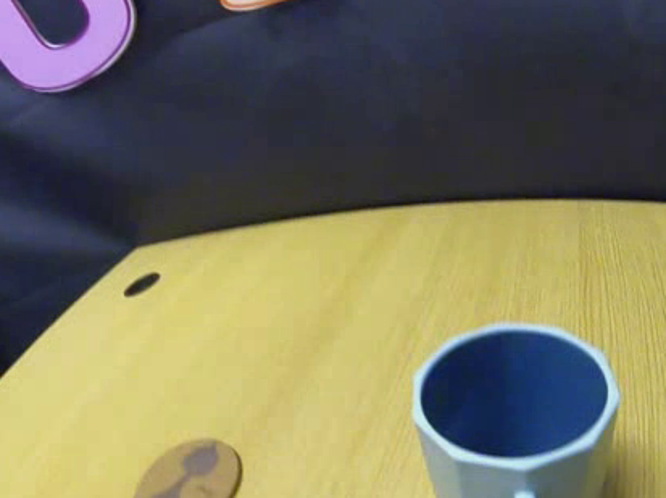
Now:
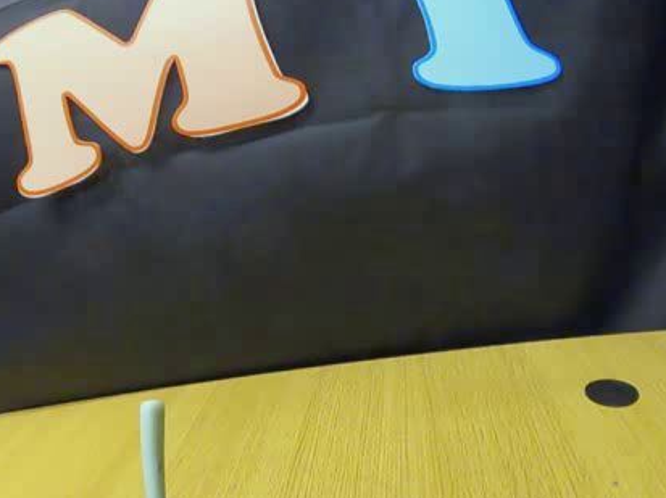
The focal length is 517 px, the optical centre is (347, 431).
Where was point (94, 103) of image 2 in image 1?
out of view
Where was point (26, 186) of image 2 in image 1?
[231, 0]
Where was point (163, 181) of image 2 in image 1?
[402, 0]
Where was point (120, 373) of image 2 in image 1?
[338, 191]
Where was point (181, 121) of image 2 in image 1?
out of view
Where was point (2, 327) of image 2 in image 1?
[196, 149]
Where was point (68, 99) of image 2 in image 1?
out of view
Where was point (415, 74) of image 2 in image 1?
out of view
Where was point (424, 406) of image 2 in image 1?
out of view
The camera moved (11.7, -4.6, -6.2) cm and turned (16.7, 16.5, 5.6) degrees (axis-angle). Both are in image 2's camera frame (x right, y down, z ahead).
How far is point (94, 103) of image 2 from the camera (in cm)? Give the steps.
In image 1: out of view, so can't triangulate
Depth by eye: about 45.3 cm
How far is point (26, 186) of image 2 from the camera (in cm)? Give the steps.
In image 1: (231, 0)
Lens distortion: too large to triangulate
Depth by eye: about 50.0 cm
